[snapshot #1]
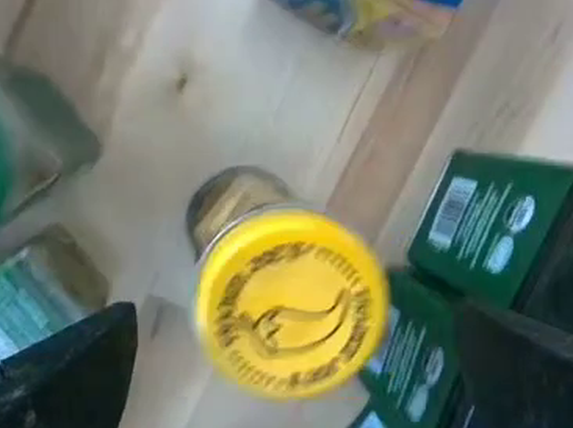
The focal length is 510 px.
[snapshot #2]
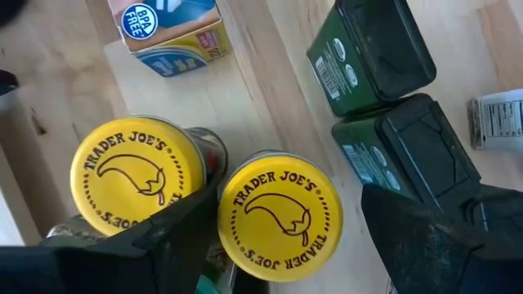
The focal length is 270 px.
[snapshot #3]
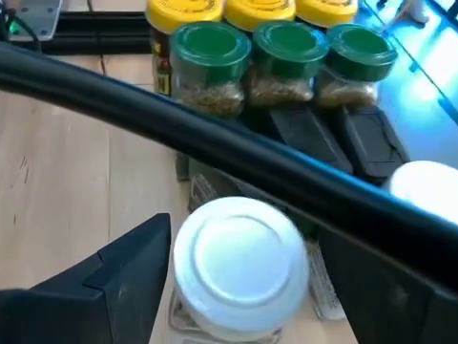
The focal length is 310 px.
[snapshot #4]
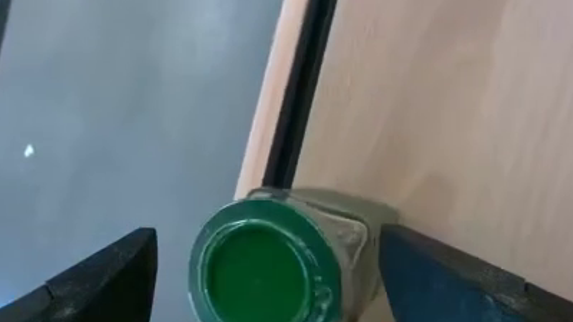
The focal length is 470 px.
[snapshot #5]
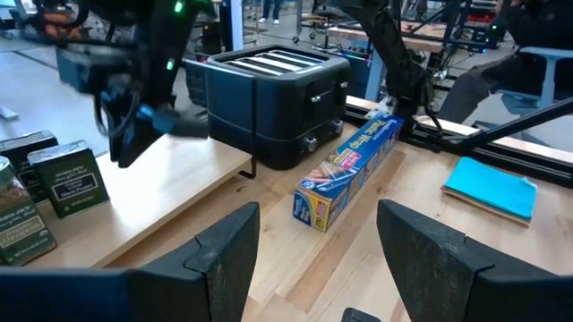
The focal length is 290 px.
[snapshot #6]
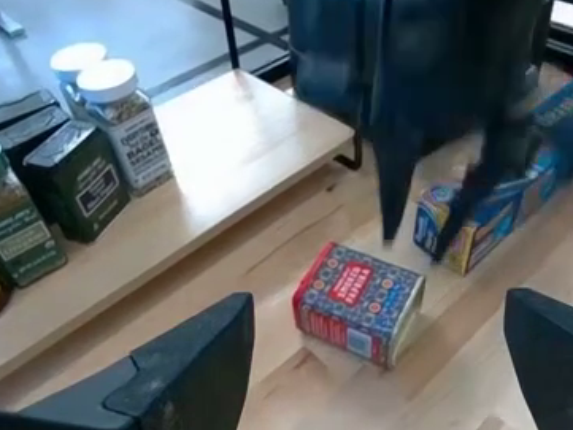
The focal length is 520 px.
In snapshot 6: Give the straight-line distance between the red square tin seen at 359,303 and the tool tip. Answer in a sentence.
The red square tin seen at 359,303 is located 25.1 cm from the end effector's fingertips.
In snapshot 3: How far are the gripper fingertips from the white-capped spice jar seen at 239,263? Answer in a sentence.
From the end effector fingertips to the white-capped spice jar seen at 239,263 it is 2.0 cm.
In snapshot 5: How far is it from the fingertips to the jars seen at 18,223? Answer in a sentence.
The gap between the jaw tips and the jars seen at 18,223 is about 31.7 cm.
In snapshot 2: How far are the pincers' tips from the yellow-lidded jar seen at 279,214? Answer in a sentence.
The separation between the fingertips and the yellow-lidded jar seen at 279,214 measures 1.1 cm.
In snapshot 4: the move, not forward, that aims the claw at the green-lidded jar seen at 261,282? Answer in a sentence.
The gripper is lined up with the green-lidded jar seen at 261,282 once it moves 0.2 cm left and 1.5 cm down.
